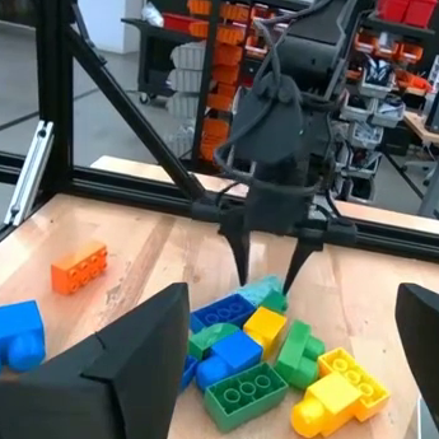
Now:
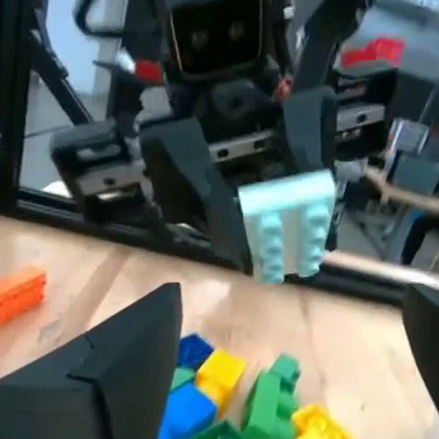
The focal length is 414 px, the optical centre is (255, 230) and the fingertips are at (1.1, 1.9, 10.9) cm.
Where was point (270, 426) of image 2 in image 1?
[300, 367]
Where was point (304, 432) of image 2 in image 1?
[328, 371]
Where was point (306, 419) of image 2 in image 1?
[330, 360]
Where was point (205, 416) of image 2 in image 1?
[251, 357]
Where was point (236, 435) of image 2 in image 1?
[272, 375]
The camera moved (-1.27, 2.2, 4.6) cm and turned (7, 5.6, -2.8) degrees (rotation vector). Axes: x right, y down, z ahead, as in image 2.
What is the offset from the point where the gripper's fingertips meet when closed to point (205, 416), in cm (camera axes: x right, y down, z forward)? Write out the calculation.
Match in image 1: (251, 357)
Lens distortion: small
Without the rotation = (251, 357) rotated by (-7, -5.6, 2.8) degrees = (201, 414)
Disparity in x = 201 - 205 = -4 px, too small to triangulate
Estimated depth ≈ 28.4 cm
Right of the camera ≈ -3.5 cm
Down from the camera ≈ 12.9 cm
From the fingertips = (right, down, depth) - fingertips = (-3.5, 12.9, 28.4) - (1.1, 1.9, 10.9) = (-4.6, 11.0, 17.5) cm
Between the fingers? no
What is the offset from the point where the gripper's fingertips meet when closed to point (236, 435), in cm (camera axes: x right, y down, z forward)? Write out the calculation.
Match in image 1: (272, 375)
Lens distortion: small
Without the rotation = (272, 375) rotated by (-7, -5.6, 2.8) degrees = (223, 435)
Disparity in x = 223 - 236 = -13 px
Pixels from centre = 223 - 255 = -32 px
Depth = (focal length × move right - pixels from centre × move ahead) / disparity = (414 × (-1.27) - (-32) × 4.6) / (-13) = (-525.78 - (-147.2)) / (-13) = -378.58 / (-13) = 29.1 cm
Right of the camera ≈ -1.4 cm
Down from the camera ≈ 14.6 cm
From the fingertips = (right, down, depth) - fingertips = (-1.4, 14.6, 29.1) - (1.1, 1.9, 10.9) = (-2.5, 12.7, 18.2) cm
Between the fingers? no
